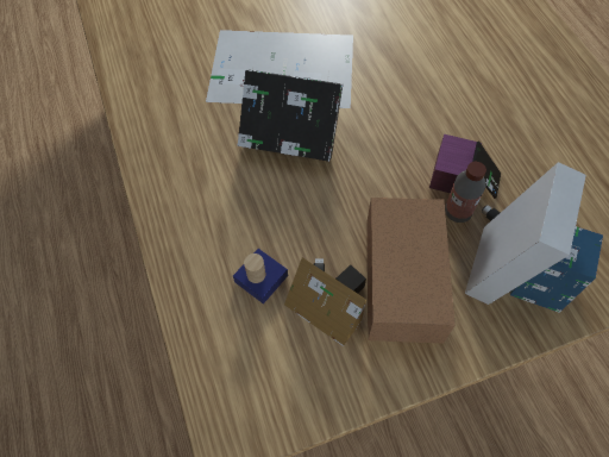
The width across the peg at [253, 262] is 3.1 cm.
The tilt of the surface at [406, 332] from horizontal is 90°.
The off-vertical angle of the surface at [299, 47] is 90°.
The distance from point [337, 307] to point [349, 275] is 6.9 cm.
